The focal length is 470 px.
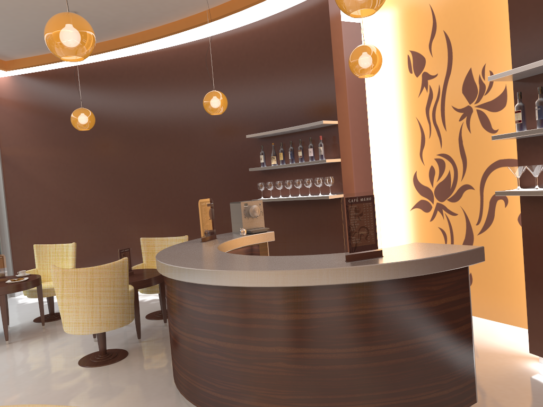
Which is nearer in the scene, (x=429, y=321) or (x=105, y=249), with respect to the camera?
(x=429, y=321)

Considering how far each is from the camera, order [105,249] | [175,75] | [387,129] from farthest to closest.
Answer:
[105,249]
[175,75]
[387,129]

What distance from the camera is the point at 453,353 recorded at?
292 cm

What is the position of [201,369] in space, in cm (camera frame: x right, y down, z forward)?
(-48, 114, 323)

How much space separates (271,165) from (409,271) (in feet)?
12.0

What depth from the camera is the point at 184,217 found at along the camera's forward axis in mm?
7264

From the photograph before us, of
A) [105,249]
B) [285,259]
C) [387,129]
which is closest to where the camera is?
[285,259]

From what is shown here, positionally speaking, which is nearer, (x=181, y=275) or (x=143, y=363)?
(x=181, y=275)

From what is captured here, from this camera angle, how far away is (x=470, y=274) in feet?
16.6

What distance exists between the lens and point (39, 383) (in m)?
4.21

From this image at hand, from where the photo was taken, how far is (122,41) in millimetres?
7103

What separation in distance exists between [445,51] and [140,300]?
17.7 feet

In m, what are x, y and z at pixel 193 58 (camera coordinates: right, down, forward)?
(-1.15, -2.16, 6.97)

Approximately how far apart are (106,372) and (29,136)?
522 centimetres

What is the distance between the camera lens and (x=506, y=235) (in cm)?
464

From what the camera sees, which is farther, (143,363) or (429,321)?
(143,363)

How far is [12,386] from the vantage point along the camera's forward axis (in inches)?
166

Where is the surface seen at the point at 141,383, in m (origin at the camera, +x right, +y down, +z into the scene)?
(-1.11, 1.54, 4.02)

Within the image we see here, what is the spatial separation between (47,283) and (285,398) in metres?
5.00

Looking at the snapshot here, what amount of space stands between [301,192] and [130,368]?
293 cm

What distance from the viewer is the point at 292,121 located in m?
6.09

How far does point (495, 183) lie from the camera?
15.4ft

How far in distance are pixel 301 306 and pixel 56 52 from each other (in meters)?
2.15
